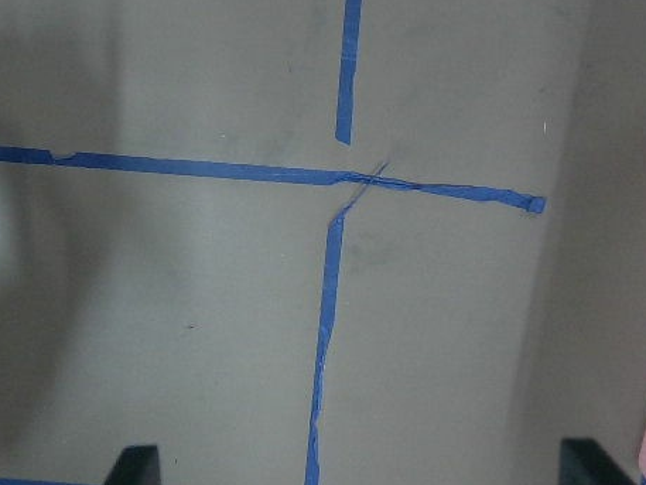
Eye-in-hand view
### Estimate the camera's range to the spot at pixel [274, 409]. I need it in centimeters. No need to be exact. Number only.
46

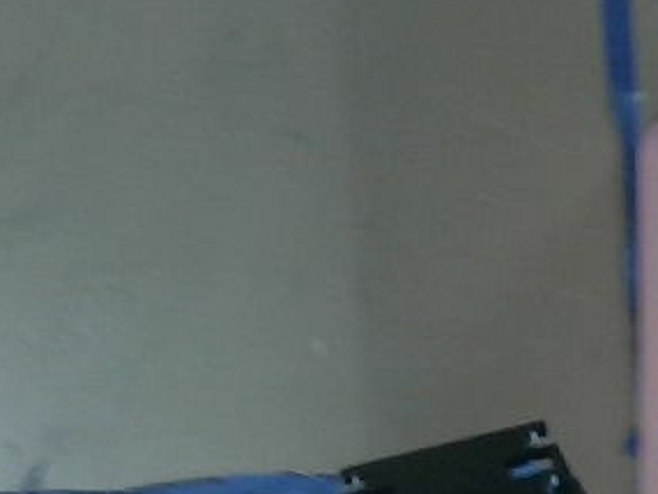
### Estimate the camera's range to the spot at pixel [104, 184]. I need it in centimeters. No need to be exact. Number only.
35

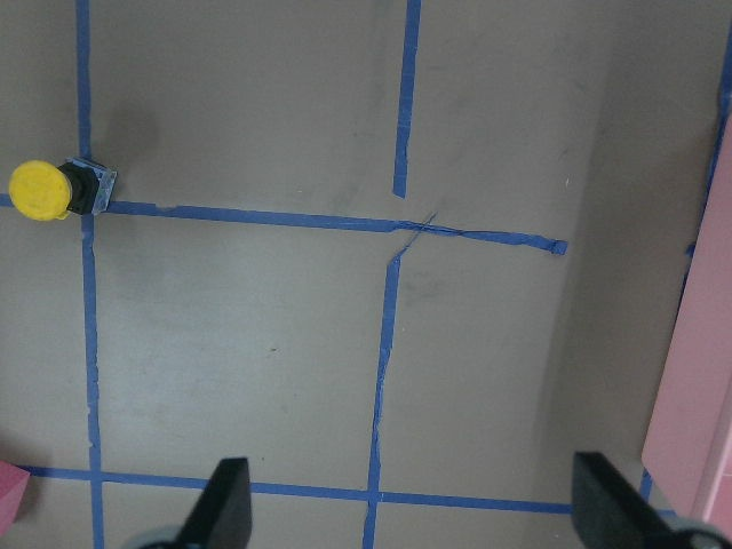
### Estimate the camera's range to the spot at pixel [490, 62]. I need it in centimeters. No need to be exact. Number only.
39

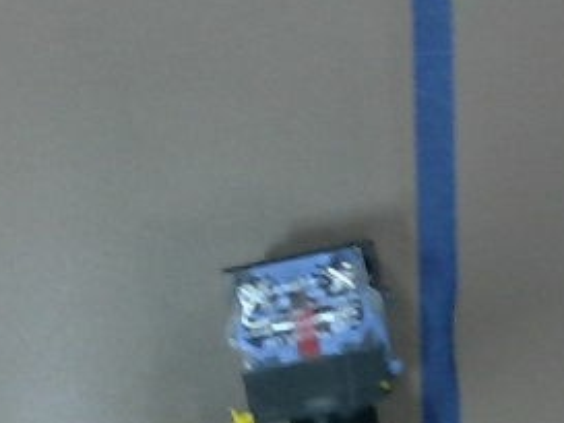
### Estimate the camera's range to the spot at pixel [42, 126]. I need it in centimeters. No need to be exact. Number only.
26

